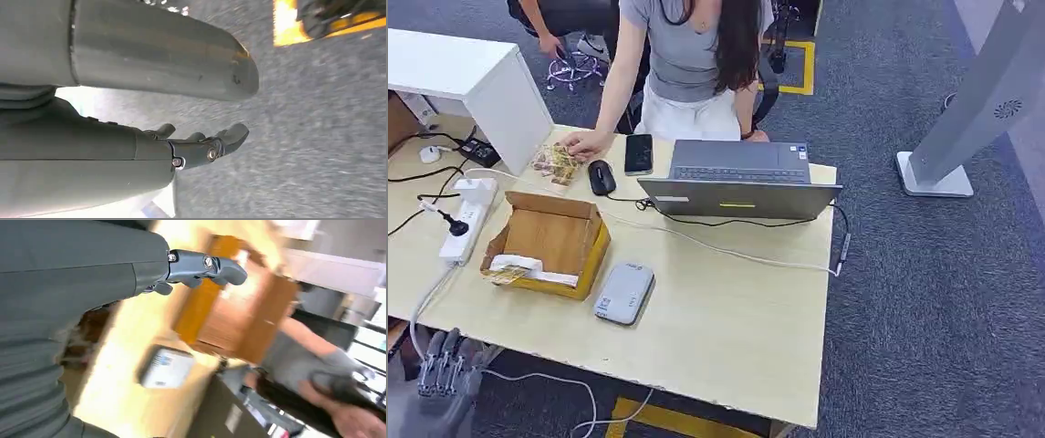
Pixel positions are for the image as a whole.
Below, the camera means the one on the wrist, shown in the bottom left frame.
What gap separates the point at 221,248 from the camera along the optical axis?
0.382 metres
